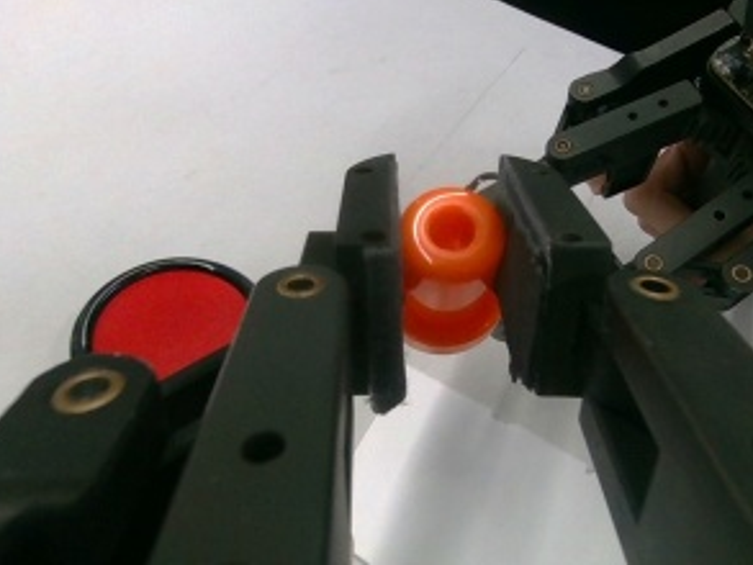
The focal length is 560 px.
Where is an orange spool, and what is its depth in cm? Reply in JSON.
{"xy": [451, 224], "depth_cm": 10.1}
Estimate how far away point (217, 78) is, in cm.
32.1
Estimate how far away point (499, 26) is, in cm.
44.7
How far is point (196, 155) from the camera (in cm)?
27.9
